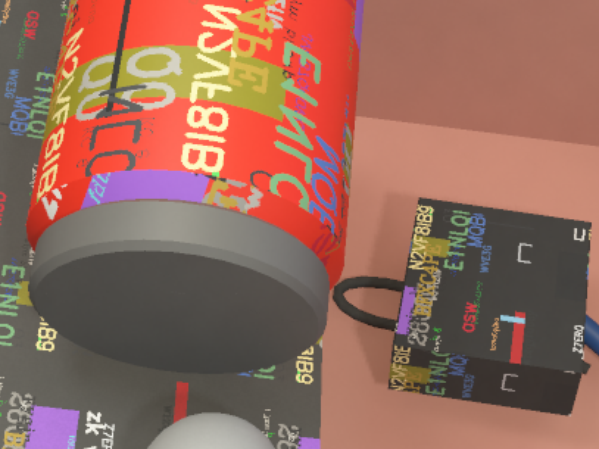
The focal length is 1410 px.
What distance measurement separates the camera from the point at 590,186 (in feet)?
2.12

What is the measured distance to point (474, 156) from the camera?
64.7 cm

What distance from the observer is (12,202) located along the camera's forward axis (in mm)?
444

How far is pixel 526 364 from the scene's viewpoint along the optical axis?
0.52 meters

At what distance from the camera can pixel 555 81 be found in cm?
63.0

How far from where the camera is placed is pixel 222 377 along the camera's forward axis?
0.42 metres

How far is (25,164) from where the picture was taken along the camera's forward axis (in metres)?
0.45

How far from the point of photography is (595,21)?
60.2cm

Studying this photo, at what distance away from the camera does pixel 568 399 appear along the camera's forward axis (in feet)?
1.74
